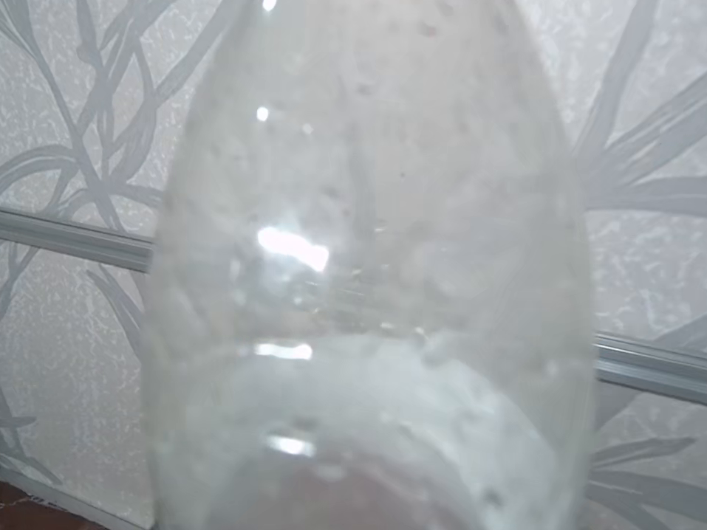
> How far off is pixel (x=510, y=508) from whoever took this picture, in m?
0.115 meters
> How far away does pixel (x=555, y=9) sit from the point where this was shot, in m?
0.405 meters
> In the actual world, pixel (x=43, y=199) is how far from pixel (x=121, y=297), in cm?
16.1 centimeters
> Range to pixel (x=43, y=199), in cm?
63.9 centimeters
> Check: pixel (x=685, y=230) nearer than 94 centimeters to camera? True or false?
true
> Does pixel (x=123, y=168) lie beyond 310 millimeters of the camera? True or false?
true
